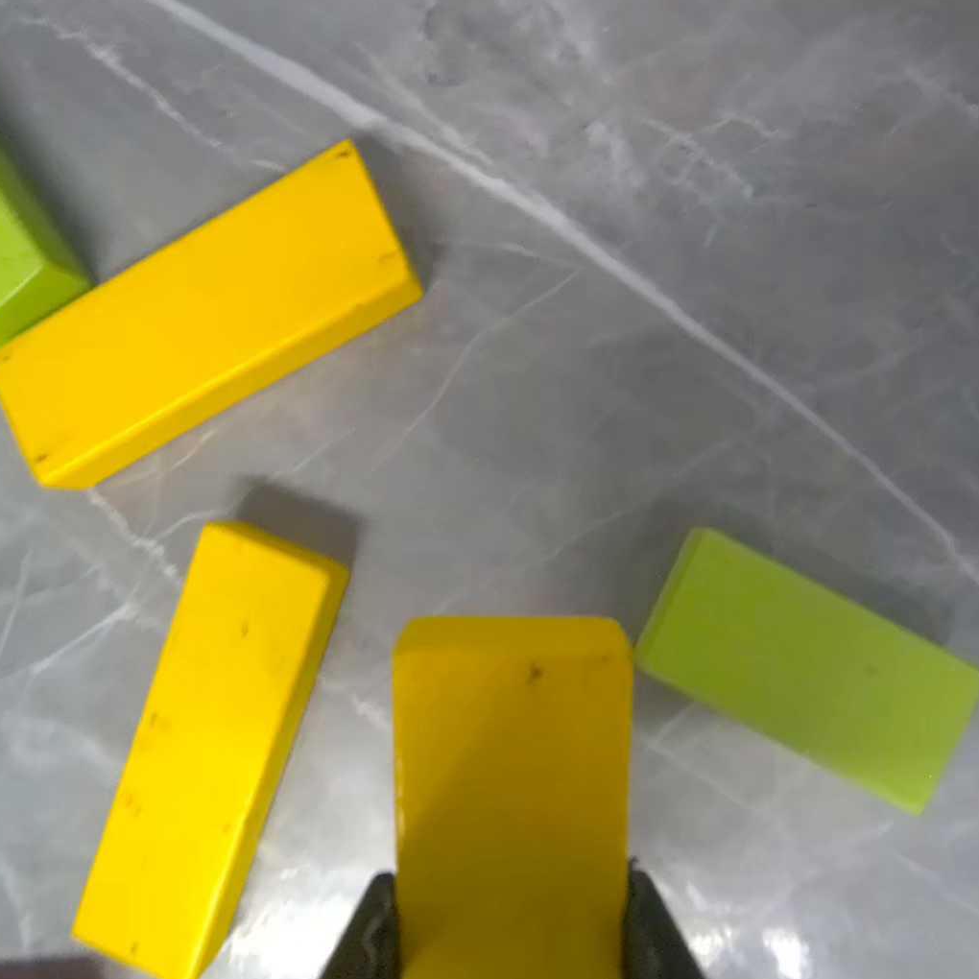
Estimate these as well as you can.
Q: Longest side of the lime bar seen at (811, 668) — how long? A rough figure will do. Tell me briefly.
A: close to 0.06 metres
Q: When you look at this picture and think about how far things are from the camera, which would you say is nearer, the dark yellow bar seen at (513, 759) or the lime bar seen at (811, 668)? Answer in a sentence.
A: The closer one is the dark yellow bar.
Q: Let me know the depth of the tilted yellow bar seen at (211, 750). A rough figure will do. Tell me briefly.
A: Somewhere near 0.14 metres.
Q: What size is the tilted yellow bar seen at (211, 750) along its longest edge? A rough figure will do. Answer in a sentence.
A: It comes to about 0.09 metres.
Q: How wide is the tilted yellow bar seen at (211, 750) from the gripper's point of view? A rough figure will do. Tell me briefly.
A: Around 0.03 metres across.
